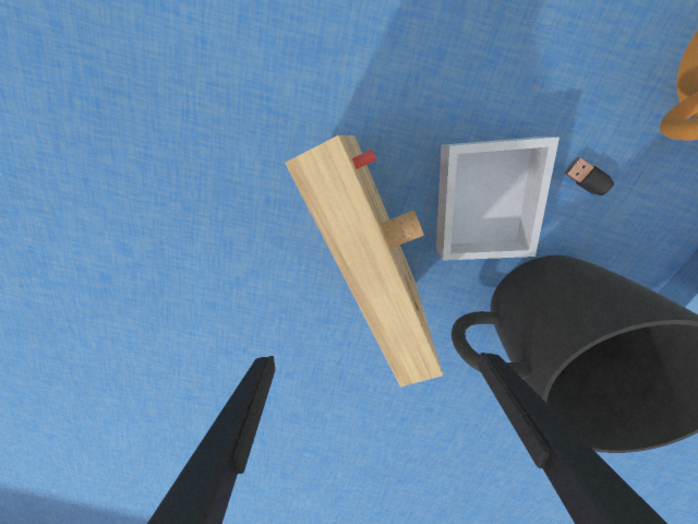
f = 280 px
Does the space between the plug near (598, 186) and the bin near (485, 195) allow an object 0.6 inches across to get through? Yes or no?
yes
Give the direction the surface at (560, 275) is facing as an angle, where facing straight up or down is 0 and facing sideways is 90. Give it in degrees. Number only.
86
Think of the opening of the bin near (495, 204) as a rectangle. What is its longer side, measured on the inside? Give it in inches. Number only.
2.7
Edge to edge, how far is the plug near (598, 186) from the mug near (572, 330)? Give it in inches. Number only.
1.9
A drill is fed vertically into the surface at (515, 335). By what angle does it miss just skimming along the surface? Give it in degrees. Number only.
2
